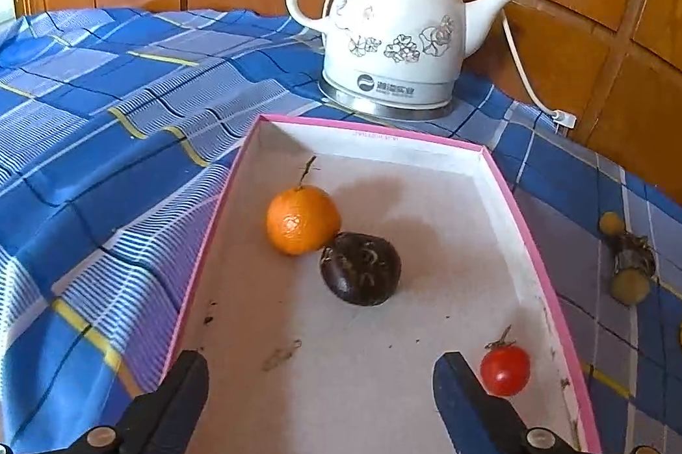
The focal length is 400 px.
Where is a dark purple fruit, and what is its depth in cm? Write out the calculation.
Location: (360, 267)
Endpoints: (320, 263), (400, 276)
Size in the image = √((400 − 320)² + (276 − 263)²) = 81 px
Actual size ≈ 4.2 cm
Distance = focal length × actual size / size in the image = 400 × 4.2 / 81 = 20.7 cm
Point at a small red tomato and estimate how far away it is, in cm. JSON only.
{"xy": [504, 364], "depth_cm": 16.9}
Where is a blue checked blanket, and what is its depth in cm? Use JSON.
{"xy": [67, 159], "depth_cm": 27.4}
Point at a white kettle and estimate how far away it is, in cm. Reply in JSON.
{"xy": [400, 30], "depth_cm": 32.2}
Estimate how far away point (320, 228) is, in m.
0.214
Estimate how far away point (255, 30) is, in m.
0.570
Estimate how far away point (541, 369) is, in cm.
18.4
